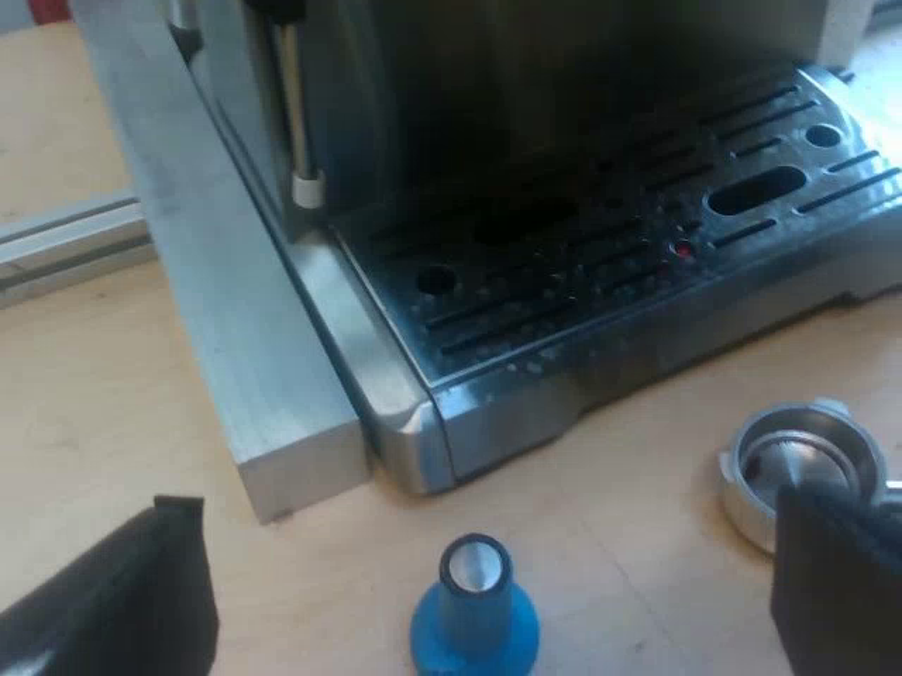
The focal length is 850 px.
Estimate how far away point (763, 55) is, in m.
0.471
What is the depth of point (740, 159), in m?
0.429
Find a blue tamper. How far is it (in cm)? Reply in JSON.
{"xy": [475, 620], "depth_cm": 29.3}
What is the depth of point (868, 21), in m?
0.597
